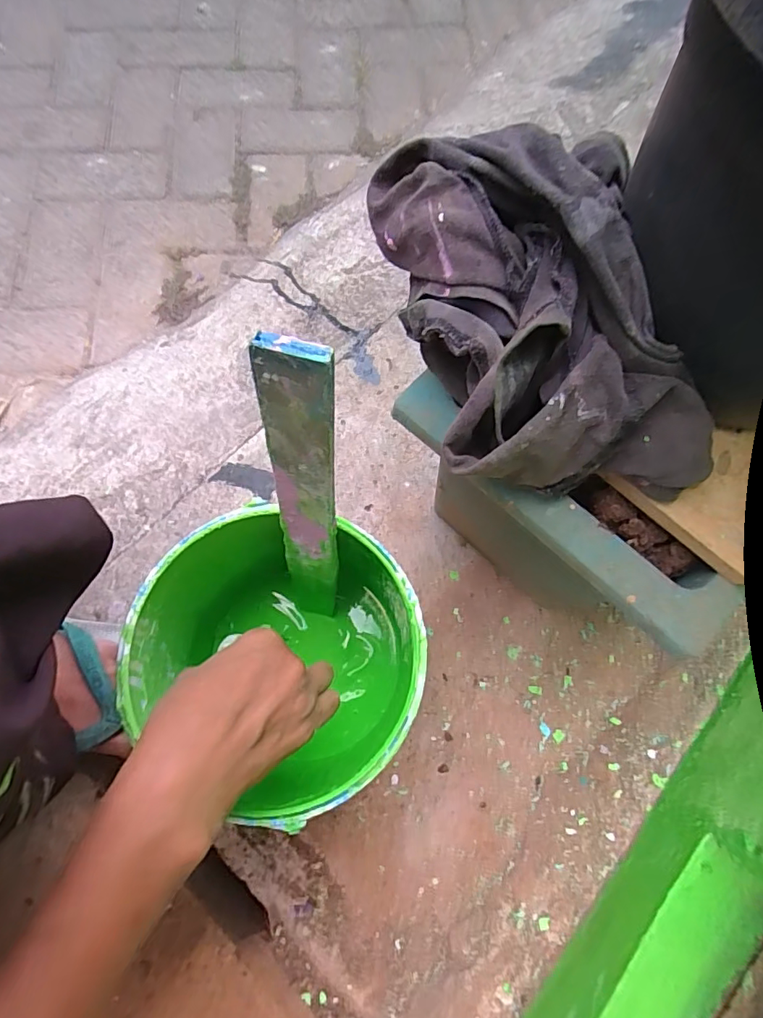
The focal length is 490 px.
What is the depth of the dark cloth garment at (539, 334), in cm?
25.9
